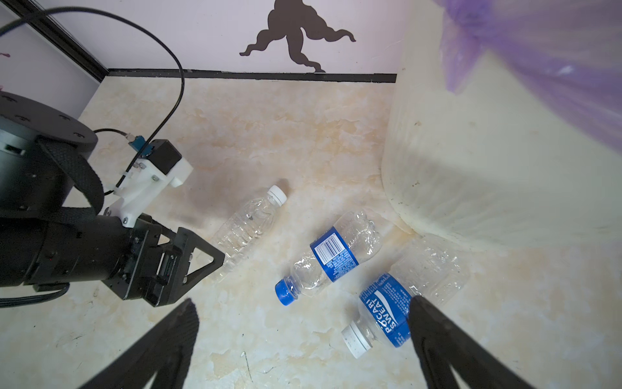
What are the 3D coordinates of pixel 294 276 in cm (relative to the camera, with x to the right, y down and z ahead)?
(-0.9, 11.5, 29.2)

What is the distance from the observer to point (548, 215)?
13.2 centimetres

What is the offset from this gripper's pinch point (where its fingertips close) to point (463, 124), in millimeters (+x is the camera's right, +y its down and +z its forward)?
(94, -83, 31)

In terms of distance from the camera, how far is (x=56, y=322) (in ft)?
1.210

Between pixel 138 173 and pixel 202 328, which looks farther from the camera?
pixel 202 328

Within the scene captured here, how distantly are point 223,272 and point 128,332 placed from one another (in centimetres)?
17.0

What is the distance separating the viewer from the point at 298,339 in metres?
0.299

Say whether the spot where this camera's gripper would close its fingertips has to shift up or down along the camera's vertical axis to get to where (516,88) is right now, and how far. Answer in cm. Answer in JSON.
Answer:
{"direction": "up", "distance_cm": 8.8}

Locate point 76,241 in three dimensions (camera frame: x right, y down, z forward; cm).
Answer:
(-18.5, 4.4, 17.9)

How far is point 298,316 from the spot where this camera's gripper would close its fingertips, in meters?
0.248

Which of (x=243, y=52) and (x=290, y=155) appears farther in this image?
(x=243, y=52)

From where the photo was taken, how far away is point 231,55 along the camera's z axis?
1.662ft

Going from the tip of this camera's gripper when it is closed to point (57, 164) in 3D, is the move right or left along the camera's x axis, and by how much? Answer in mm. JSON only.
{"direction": "left", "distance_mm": 163}

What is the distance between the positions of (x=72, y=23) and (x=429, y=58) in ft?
2.575

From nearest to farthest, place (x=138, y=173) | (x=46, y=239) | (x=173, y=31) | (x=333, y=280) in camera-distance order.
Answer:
(x=46, y=239)
(x=138, y=173)
(x=333, y=280)
(x=173, y=31)

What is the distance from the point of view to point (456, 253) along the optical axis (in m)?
0.257

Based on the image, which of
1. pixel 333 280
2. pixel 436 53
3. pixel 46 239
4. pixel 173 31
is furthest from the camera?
pixel 173 31

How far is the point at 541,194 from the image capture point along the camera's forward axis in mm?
120

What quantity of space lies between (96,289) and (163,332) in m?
0.450

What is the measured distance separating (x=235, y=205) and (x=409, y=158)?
11.40 inches

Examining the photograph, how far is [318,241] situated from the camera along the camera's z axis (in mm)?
294

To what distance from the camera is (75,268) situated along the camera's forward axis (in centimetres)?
18.0

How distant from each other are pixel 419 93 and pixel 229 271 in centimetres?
33.5

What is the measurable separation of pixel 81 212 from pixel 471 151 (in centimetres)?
30.2

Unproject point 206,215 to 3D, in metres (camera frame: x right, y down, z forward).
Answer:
(-0.171, 0.052, 0.390)

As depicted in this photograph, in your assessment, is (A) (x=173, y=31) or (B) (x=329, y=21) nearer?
(B) (x=329, y=21)

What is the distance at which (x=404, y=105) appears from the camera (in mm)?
186
